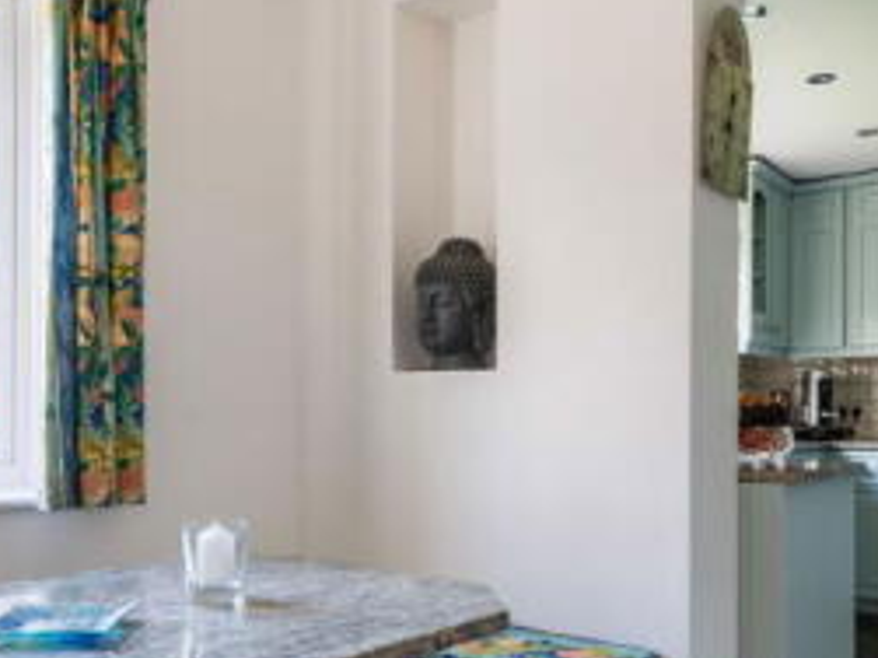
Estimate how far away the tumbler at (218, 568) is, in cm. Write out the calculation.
Edges: (215, 520), (215, 604)
Real span ≈ 14.8 cm
Span in pixels = 604 − 520 = 84 px
Focal length ≈ 890 px
Distance = focal length × real span / span in pixels = 890 × 14.8 / 84 = 156.8 cm
